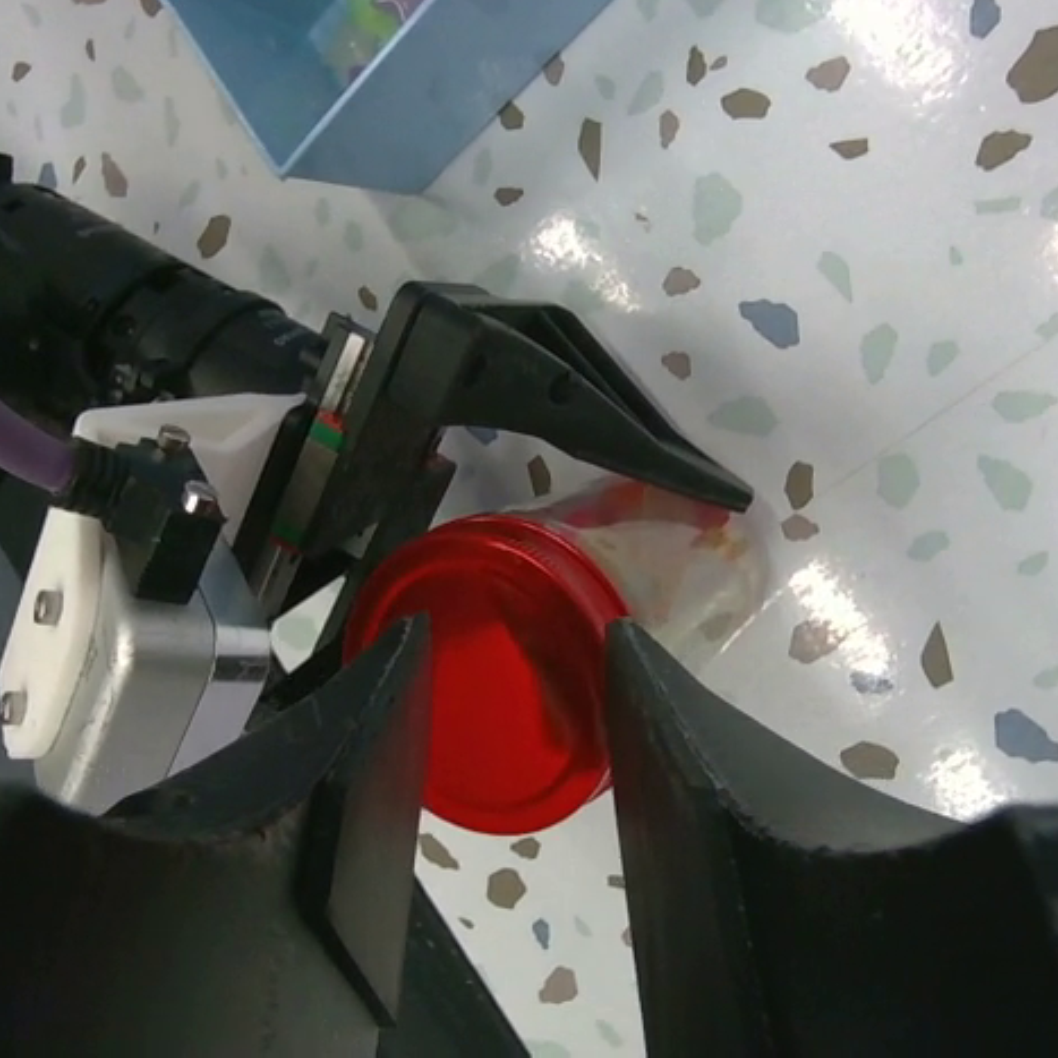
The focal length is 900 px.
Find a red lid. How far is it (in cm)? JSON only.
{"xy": [517, 603], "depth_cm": 17.0}
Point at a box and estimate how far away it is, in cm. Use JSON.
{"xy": [352, 100], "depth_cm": 22.7}
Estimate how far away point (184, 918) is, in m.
0.049
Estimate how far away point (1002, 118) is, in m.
0.222
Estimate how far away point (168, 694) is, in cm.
13.1
